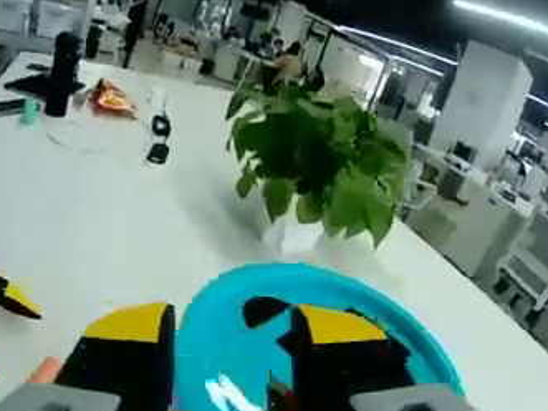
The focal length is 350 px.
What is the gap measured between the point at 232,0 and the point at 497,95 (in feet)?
16.064

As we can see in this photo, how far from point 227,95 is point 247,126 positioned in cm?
127.8

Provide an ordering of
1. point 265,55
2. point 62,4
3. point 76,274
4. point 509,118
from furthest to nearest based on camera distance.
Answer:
1. point 265,55
2. point 509,118
3. point 62,4
4. point 76,274

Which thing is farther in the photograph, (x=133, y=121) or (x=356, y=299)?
(x=133, y=121)

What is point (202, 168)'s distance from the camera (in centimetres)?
85.9

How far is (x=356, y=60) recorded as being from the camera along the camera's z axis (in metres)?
6.061

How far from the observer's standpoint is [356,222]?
0.560m

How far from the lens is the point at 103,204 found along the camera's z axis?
1.845ft

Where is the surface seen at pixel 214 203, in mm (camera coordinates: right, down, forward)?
(-125, -5, 730)

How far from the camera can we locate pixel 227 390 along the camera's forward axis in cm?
16.1

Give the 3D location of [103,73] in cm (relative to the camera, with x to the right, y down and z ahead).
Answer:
(-73.8, -56.4, 130.3)

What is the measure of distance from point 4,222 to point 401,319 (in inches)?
20.51

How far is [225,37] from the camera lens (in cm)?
595.9

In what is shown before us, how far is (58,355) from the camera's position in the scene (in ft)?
0.974

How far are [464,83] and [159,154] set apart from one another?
518.4 cm

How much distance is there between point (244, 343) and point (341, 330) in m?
0.113

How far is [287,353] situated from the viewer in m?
0.201

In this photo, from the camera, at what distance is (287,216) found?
631mm

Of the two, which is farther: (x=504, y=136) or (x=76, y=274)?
(x=504, y=136)

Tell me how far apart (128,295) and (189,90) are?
4.410 ft

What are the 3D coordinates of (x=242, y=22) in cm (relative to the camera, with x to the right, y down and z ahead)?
(-51.2, -339.3, 582.3)

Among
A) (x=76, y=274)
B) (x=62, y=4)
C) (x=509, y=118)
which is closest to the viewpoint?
(x=76, y=274)

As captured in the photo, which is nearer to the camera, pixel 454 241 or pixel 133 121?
pixel 133 121
